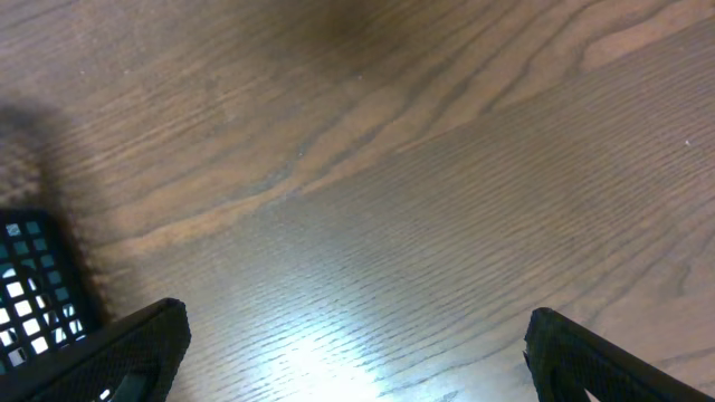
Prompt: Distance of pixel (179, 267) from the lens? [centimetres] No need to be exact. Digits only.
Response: 27

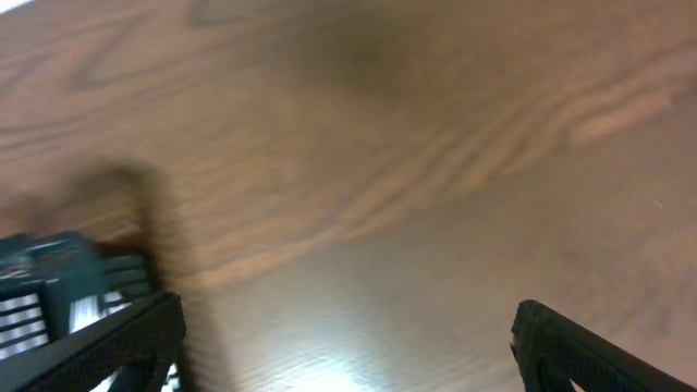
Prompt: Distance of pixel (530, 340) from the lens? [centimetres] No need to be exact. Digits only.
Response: 9

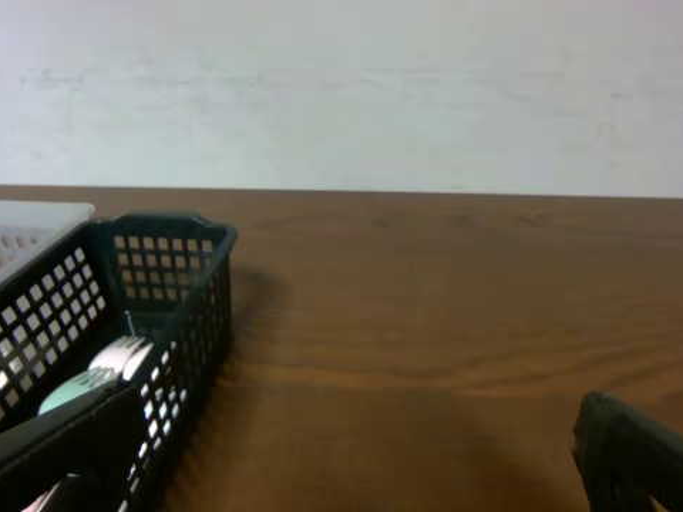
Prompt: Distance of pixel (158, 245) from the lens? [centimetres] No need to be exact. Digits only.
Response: 37

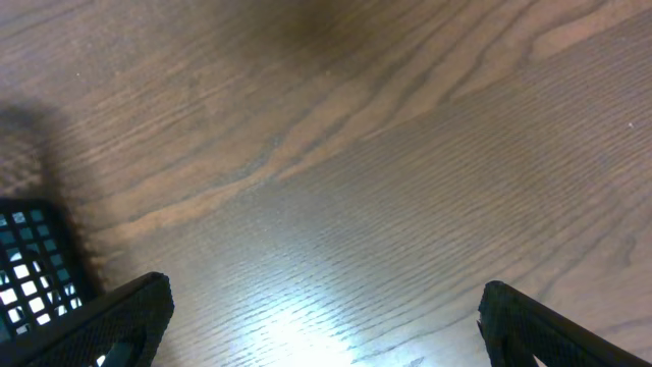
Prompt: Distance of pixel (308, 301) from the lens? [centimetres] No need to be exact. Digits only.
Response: 27

